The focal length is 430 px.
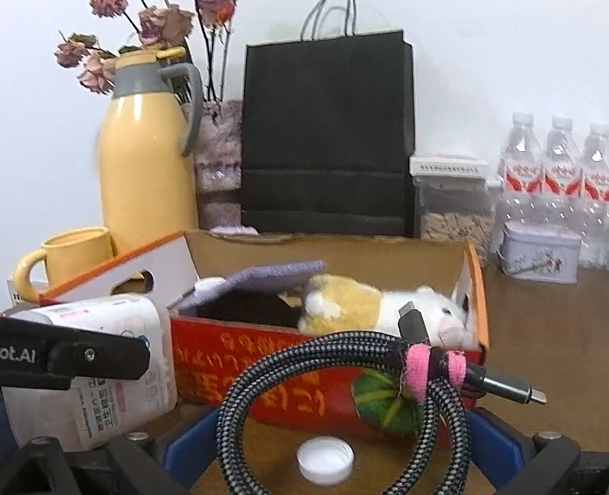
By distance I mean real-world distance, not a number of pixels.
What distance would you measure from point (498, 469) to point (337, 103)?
1.818 feet

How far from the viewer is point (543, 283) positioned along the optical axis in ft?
1.620

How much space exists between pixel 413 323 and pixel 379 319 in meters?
0.130

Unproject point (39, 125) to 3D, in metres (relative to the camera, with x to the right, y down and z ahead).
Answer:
(-0.702, -0.344, 0.964)

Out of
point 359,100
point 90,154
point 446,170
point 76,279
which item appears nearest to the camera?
point 76,279

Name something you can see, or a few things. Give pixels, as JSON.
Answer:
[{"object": "red cardboard box", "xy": [289, 378]}]

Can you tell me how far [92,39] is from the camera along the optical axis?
0.658 meters

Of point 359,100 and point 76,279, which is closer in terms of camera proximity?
point 76,279

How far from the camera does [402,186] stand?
57.1cm

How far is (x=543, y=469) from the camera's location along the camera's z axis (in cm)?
6.6

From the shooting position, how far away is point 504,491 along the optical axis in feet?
0.200

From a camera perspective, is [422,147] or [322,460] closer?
[322,460]

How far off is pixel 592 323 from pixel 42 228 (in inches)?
48.44

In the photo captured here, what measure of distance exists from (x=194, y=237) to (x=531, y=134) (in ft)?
1.617

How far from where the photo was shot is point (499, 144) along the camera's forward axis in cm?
61.5

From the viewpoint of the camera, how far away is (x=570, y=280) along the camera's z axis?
49.7 cm

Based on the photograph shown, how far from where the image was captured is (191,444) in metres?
0.112

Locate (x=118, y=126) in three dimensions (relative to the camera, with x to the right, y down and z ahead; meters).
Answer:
(-0.248, -0.167, 0.528)
